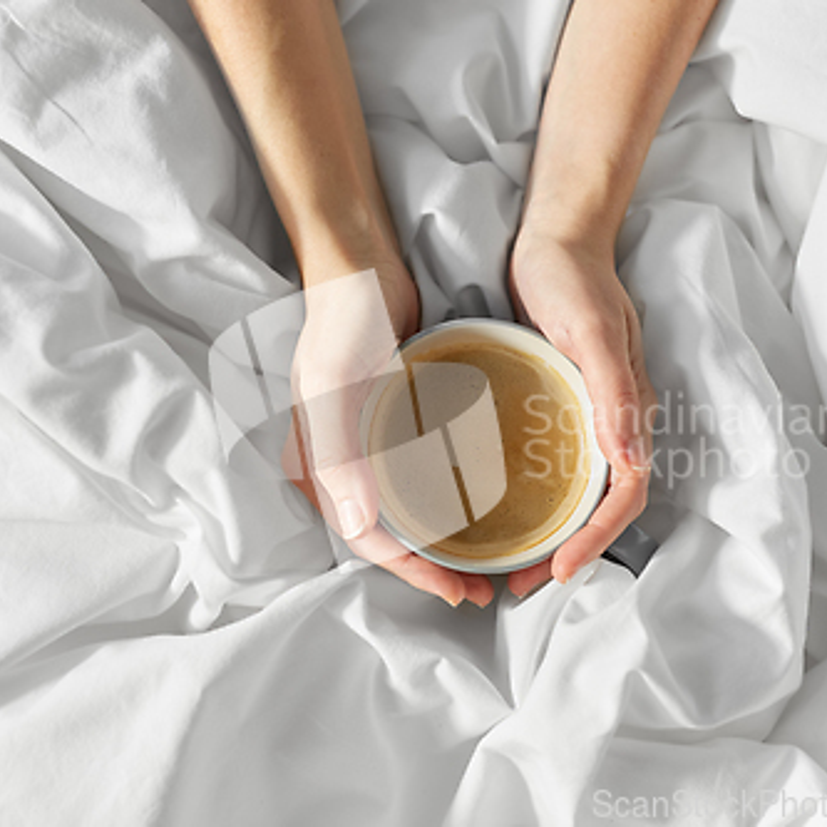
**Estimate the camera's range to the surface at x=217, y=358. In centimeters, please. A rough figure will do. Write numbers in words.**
fifty-one centimetres

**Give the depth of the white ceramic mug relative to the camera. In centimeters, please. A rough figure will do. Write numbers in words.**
fifty centimetres

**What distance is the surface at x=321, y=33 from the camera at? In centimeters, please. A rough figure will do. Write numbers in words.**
fifty-one centimetres

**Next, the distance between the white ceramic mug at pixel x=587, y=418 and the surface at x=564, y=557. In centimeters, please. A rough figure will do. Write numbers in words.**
seven centimetres

